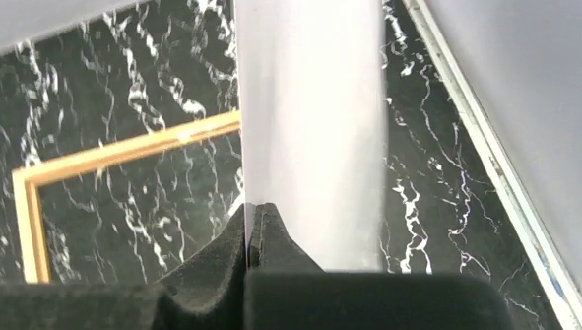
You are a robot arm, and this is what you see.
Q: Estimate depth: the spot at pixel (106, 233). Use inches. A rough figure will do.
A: 21 inches.
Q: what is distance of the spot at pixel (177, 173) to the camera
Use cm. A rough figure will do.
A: 54 centimeters.
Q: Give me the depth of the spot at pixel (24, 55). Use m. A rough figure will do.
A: 0.57 meters.
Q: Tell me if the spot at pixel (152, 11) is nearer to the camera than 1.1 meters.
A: Yes.
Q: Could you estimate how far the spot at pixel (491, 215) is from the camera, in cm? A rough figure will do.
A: 52 centimeters.
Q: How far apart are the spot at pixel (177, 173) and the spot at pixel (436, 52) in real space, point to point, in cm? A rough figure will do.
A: 37 centimeters.
